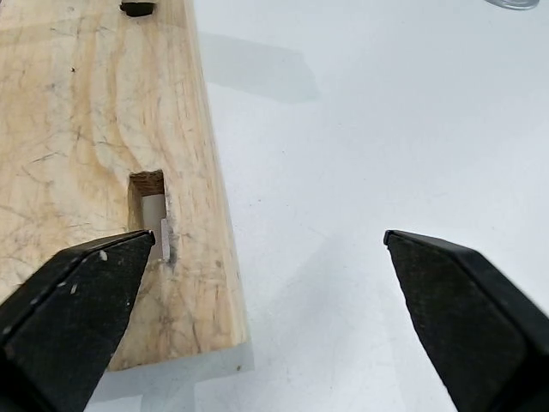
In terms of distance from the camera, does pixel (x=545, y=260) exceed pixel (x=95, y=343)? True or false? true
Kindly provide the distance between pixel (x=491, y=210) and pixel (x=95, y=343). 17.3 centimetres
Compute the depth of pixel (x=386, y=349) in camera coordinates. 10.9 centimetres
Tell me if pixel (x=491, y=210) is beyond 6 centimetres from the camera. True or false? true
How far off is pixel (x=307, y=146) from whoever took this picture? 14.4 centimetres
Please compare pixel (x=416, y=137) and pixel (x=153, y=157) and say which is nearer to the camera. pixel (x=153, y=157)
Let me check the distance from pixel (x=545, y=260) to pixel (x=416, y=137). 8.5 centimetres
